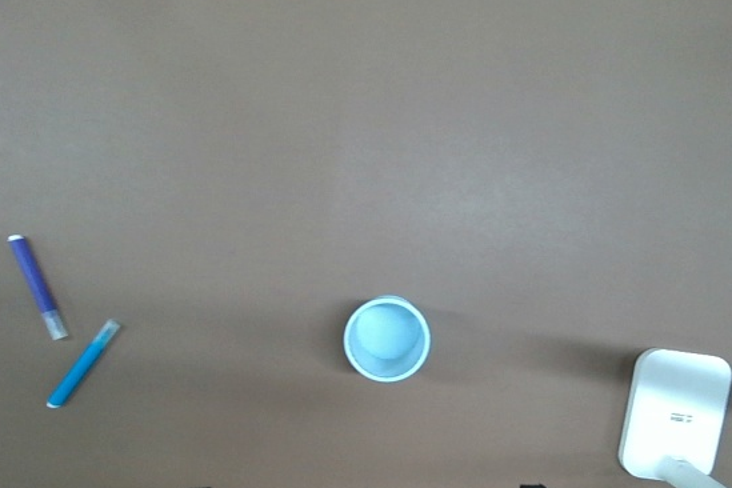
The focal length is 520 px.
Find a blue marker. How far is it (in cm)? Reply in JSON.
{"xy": [82, 364], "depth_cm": 62.8}
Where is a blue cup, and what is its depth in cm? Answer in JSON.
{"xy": [386, 339], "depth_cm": 63.1}
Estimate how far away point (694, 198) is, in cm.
62.7
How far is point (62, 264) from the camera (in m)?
0.626
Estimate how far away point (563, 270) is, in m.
0.636
